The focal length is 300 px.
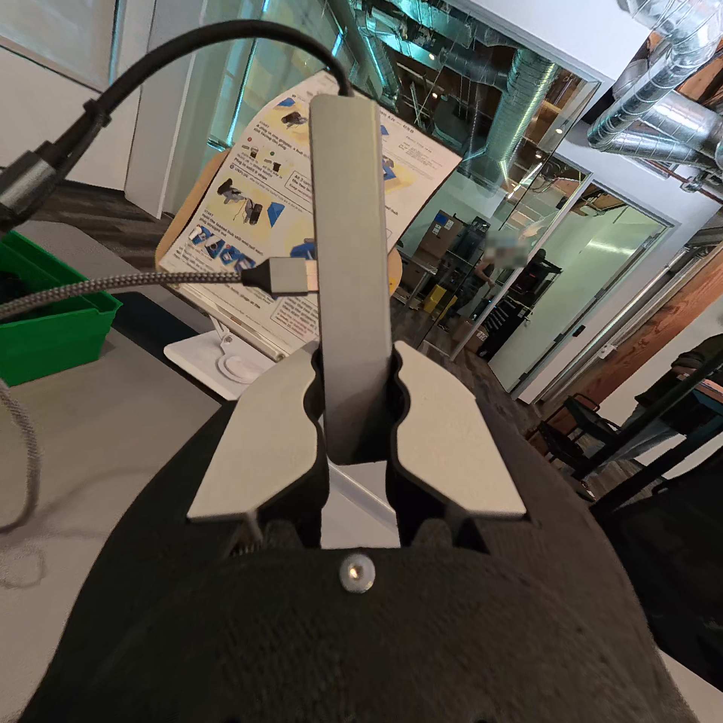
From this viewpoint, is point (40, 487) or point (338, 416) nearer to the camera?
point (338, 416)

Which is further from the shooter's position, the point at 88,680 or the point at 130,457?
the point at 130,457

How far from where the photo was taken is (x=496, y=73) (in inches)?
129.88

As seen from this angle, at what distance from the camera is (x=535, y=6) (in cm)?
188.5

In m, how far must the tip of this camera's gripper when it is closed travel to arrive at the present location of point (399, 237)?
0.335

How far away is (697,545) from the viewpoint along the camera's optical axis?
973 millimetres

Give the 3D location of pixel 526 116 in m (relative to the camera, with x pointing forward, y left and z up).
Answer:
(3.668, -1.997, 2.962)

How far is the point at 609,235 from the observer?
12.367 ft

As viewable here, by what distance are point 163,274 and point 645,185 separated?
4.374 metres

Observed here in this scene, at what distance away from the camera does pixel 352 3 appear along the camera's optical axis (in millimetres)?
3197

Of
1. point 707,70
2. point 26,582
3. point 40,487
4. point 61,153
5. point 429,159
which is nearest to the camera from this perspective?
point 61,153

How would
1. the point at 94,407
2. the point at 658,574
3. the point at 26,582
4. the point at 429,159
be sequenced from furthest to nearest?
the point at 658,574
the point at 429,159
the point at 94,407
the point at 26,582

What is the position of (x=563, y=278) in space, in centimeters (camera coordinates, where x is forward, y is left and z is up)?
(423.3, -281.4, 115.3)

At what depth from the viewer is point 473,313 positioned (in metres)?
4.454

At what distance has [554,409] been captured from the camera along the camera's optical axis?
103.05 inches

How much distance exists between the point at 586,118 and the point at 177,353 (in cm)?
385.7

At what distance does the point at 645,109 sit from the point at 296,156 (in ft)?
9.911

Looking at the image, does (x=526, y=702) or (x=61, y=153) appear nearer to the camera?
(x=526, y=702)

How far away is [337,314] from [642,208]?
14.306 feet

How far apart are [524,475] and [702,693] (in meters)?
0.971

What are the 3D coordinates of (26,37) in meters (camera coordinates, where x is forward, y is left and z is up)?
(1.939, 2.141, 2.072)

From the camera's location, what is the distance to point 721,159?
206.0 centimetres

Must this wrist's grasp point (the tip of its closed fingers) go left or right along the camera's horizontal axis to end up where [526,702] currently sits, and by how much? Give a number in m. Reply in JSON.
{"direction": "right", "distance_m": 0.022}

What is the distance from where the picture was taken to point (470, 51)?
10.636ft

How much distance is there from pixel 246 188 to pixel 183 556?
1.663ft

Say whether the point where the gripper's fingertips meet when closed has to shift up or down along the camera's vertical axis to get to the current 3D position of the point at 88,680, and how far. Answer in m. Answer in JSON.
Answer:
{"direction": "down", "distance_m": 0.050}

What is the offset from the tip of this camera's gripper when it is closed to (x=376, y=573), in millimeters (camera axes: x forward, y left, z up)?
(-95, -4, -42)
